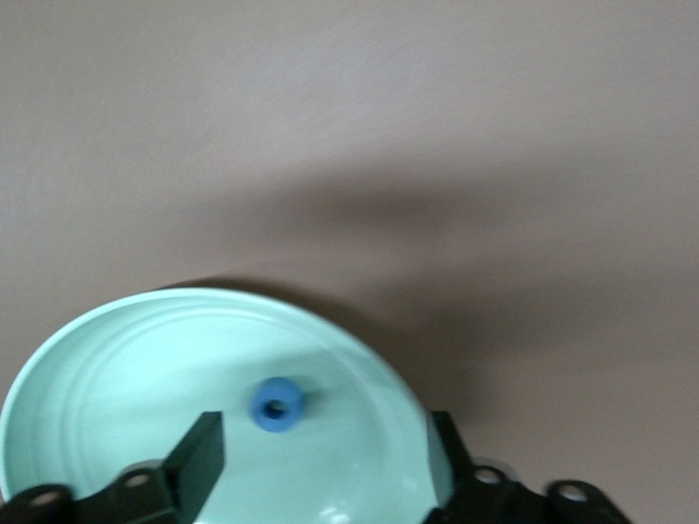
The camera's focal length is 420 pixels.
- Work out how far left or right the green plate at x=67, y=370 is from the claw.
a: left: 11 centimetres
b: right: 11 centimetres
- a
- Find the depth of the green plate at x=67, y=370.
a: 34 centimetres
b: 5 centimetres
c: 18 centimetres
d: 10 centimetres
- c
